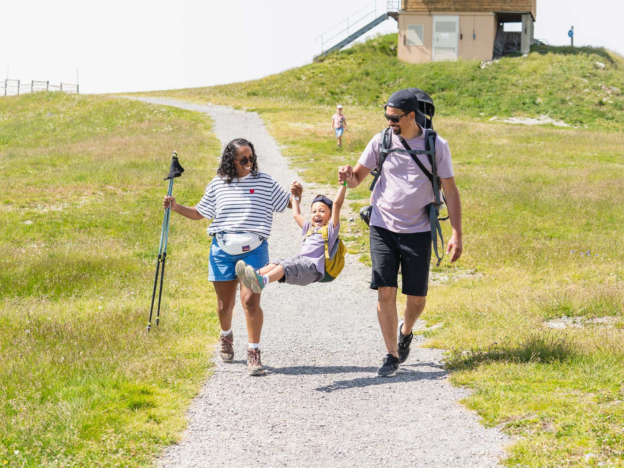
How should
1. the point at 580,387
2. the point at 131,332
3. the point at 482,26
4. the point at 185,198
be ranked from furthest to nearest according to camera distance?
the point at 482,26 > the point at 185,198 > the point at 131,332 > the point at 580,387

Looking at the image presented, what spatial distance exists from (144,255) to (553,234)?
347 inches

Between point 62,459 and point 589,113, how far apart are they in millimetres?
43017

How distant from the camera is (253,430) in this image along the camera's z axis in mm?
5259

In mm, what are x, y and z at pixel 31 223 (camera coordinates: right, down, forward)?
(-7060, -271, 16381)

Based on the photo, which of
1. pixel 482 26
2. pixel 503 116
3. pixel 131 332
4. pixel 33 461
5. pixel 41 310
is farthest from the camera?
pixel 482 26

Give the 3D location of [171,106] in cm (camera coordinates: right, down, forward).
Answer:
(-934, -852, 4337)

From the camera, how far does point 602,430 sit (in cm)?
474

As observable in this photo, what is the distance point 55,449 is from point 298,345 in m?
3.69

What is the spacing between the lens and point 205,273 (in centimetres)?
1212

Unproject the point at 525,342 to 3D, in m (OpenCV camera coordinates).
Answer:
(2.28, 1.16, 6.96)

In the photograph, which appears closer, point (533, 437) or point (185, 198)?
point (533, 437)

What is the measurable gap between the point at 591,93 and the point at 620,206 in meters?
31.9

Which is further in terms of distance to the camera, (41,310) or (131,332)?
(41,310)

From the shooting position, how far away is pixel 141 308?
8820 mm

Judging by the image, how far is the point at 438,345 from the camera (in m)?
7.64

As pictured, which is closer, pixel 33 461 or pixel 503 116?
pixel 33 461

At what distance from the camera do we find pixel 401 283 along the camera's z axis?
37.0 feet

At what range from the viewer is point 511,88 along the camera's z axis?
4586cm

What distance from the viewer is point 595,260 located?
39.6ft

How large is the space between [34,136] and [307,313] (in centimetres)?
3188

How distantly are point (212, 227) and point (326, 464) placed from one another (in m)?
2.82

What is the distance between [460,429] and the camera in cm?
515
